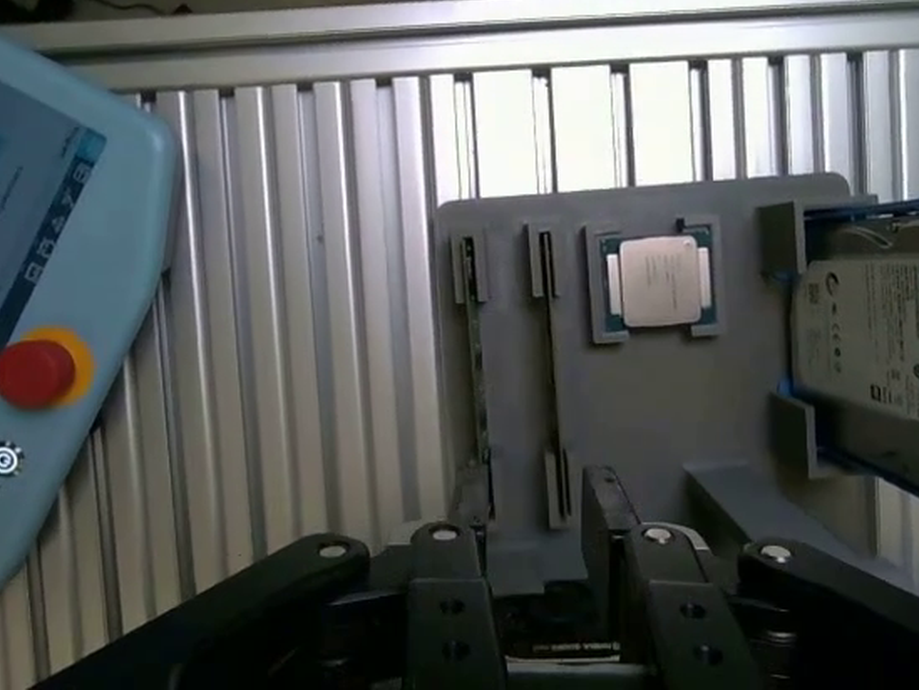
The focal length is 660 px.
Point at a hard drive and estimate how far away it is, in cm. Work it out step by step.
Pixel: (893, 337)
Opposite edges: (903, 203), (903, 486)
Size in pixels = 486 - 203 = 283 px
Actual size ≈ 10.7 cm
Depth = focal length · actual size / size in pixels = 660 · 10.7 / 283 = 25.0 cm
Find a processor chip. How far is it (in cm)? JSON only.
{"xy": [662, 282], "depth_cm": 31.5}
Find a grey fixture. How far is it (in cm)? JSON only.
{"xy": [648, 424], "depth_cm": 33.2}
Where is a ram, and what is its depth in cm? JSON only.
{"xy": [549, 372], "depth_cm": 32.8}
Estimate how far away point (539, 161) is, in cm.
33.7
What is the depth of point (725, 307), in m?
0.329
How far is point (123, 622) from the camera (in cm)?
34.3
